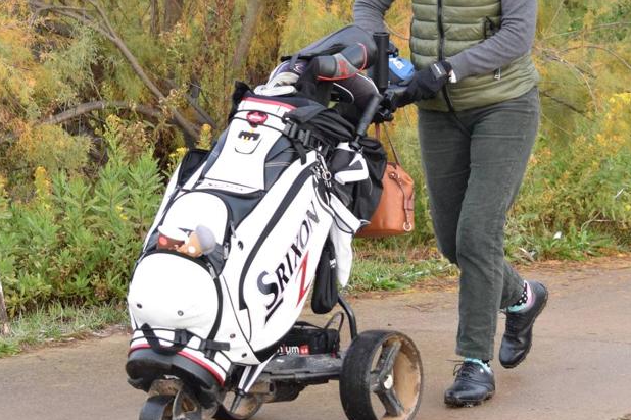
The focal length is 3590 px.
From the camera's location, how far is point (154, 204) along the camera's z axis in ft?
56.1

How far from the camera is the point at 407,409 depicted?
12246 mm

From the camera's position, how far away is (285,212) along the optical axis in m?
11.4

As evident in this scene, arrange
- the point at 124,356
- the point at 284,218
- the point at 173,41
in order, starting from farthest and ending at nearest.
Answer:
the point at 173,41
the point at 124,356
the point at 284,218

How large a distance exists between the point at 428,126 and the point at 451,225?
1.39ft

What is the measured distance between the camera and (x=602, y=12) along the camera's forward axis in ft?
73.5

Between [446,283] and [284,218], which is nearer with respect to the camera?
[284,218]

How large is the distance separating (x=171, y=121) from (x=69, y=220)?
4168mm

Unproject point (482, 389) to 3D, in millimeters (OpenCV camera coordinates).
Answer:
(597, 644, 12828)

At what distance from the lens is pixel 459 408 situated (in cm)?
1284

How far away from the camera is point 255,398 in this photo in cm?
1205

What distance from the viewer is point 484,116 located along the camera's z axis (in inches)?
505

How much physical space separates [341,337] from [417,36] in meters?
2.35

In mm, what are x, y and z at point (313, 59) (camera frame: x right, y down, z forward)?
(-5, -494, 11774)

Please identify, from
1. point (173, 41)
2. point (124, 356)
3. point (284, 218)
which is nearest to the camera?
point (284, 218)

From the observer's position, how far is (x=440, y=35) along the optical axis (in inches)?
504

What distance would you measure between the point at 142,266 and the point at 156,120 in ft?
33.1

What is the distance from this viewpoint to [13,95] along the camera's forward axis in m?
19.2

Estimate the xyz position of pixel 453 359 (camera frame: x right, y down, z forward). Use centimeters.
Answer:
(56, 60, 1442)

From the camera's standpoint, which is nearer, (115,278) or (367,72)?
(367,72)

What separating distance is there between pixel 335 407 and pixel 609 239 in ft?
22.9

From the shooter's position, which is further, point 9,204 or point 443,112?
point 9,204

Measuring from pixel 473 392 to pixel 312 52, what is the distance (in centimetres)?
154
